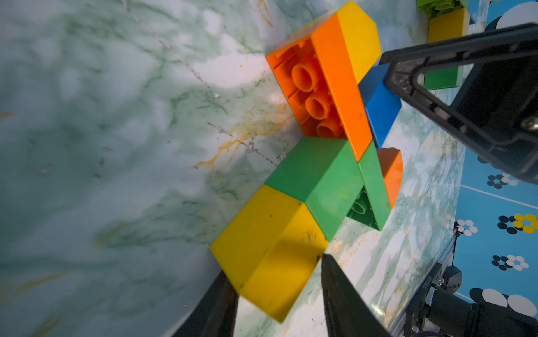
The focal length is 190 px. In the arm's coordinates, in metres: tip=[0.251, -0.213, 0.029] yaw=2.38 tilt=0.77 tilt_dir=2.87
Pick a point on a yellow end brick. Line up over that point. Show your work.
Yellow end brick: pixel (262, 247)
Spot straight below the gripper: (277, 265)
Offset right in the picture ≈ -0.014 m
Offset up in the picture ≈ 0.019 m
Picture right, in the arm's axes = (cos(yaw), sin(yaw)) = (cos(2.38), sin(2.38)) = (-0.724, 0.690)
Picture up, in the arm's axes = (-sin(yaw), cos(yaw)) = (-0.690, -0.724)
Move = offset right · picture right + offset up · picture up = -0.014 · (-0.724, 0.690) + 0.019 · (-0.690, -0.724) = (-0.003, -0.023) m
New position = tip + move = (0.251, -0.213) + (-0.003, -0.023) = (0.248, -0.236) m
Distance to move = √((-0.003)² + (-0.023)²) = 0.023 m
Lined up to begin with (within 0.02 m)? 0.023 ≥ 0.02, so no
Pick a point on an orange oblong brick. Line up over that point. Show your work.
Orange oblong brick: pixel (338, 87)
Spot straight below the gripper: (277, 265)
Offset right in the picture ≈ 0.022 m
Offset up in the picture ≈ 0.081 m
Picture right, in the arm's axes = (cos(yaw), sin(yaw)) = (cos(2.38), sin(2.38)) = (-0.724, 0.690)
Picture up, in the arm's axes = (-sin(yaw), cos(yaw)) = (-0.690, -0.724)
Move = offset right · picture right + offset up · picture up = 0.022 · (-0.724, 0.690) + 0.081 · (-0.690, -0.724) = (-0.072, -0.043) m
New position = tip + move = (0.251, -0.213) + (-0.072, -0.043) = (0.179, -0.256) m
Distance to move = √((-0.072)² + (-0.043)²) = 0.084 m
Lined up to begin with (within 0.02 m)? 0.084 ≥ 0.02, so no
